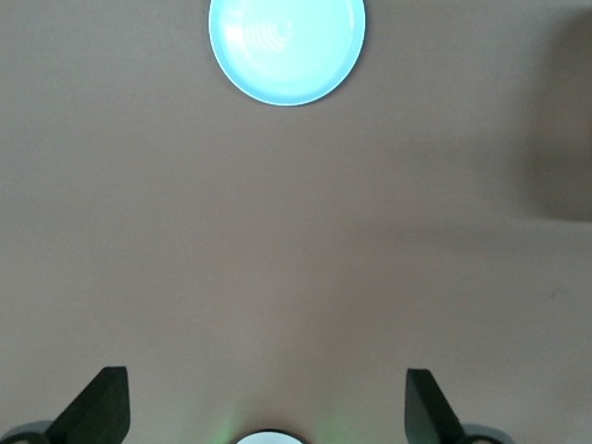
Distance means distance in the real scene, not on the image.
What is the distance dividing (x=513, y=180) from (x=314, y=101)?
274 mm

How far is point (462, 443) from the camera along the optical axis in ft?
0.348

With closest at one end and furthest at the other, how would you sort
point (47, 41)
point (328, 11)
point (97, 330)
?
point (328, 11), point (47, 41), point (97, 330)

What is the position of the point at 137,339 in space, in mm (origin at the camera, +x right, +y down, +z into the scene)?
(-239, 176, 709)

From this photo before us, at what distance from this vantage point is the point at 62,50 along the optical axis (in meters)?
0.593

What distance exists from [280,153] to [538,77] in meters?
0.328

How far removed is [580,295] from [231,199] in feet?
1.623

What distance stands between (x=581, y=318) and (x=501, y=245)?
0.161 metres

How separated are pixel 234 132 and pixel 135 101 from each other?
0.444ft

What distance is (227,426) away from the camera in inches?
29.30

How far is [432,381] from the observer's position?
0.148 metres

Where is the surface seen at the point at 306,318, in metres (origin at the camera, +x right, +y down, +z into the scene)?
(0.015, 0.139, 0.679)

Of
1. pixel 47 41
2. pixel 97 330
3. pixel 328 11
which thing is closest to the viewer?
pixel 328 11

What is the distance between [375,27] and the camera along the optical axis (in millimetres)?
560

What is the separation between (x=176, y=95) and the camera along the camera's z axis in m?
0.600

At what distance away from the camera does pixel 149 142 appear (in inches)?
24.42

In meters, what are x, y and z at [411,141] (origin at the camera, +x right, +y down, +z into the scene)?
(0.147, -0.103, 0.596)

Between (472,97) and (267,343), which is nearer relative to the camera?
(472,97)

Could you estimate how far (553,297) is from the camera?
2.112 ft

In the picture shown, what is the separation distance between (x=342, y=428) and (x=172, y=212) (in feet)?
1.379

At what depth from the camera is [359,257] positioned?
64.6cm

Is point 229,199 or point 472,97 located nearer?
point 472,97
